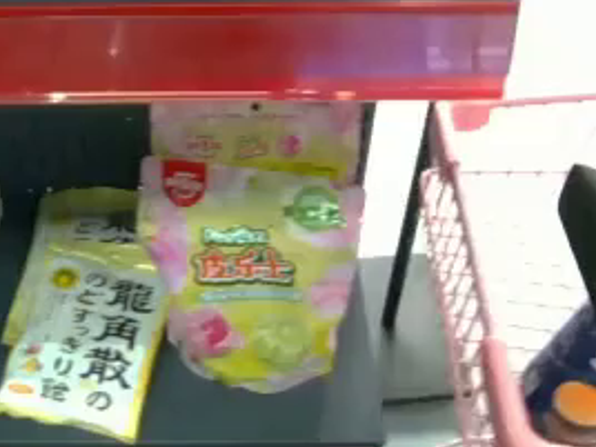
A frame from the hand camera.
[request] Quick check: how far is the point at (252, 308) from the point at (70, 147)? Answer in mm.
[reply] 288 mm
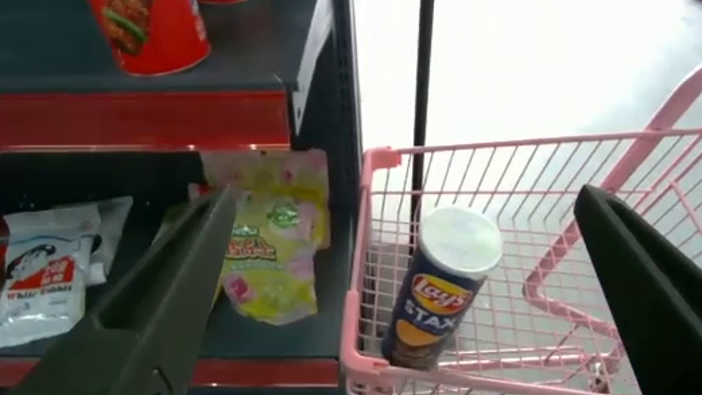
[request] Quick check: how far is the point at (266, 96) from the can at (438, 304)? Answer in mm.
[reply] 212 mm
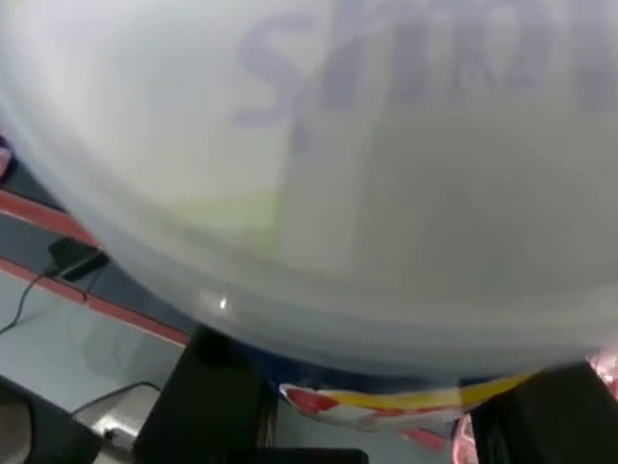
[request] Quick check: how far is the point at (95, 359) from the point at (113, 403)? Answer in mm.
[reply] 275 mm
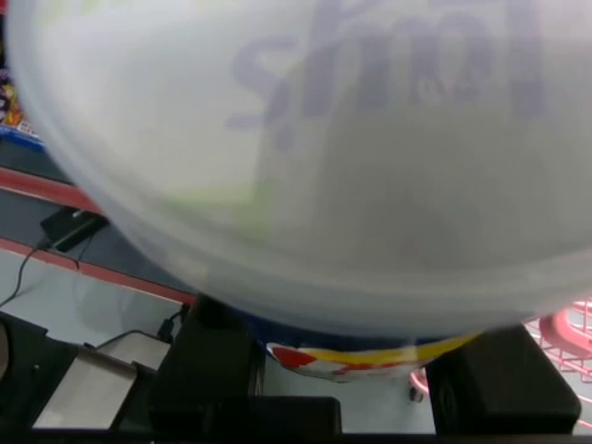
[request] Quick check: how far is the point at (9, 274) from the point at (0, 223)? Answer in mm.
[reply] 152 mm
